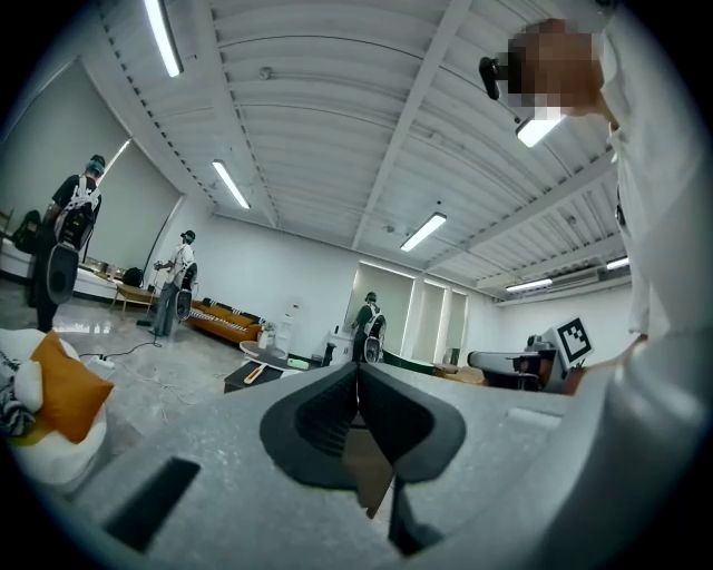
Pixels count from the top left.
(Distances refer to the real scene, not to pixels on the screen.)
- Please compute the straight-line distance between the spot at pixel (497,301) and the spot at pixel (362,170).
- It comes to 5.77 m.
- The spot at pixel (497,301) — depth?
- The spot at pixel (497,301) sits about 4.65 m away.
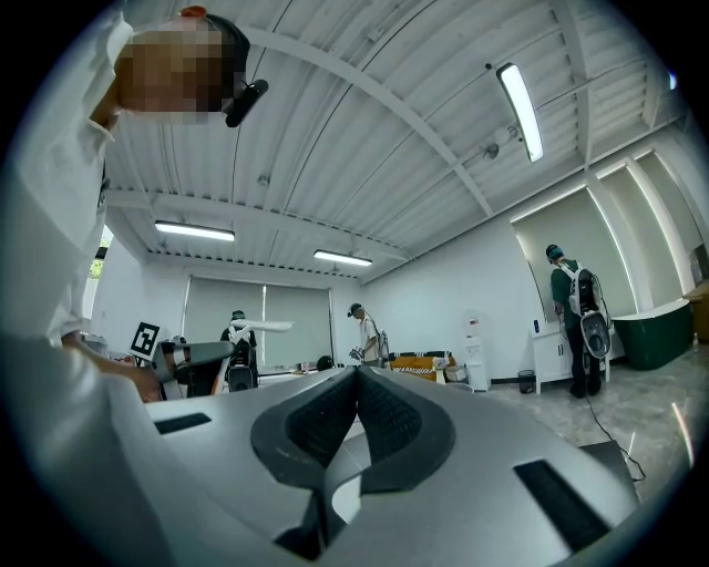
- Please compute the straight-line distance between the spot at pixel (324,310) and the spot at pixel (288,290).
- It comes to 1.07 m.
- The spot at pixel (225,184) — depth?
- The spot at pixel (225,184) sits about 1.49 m away.
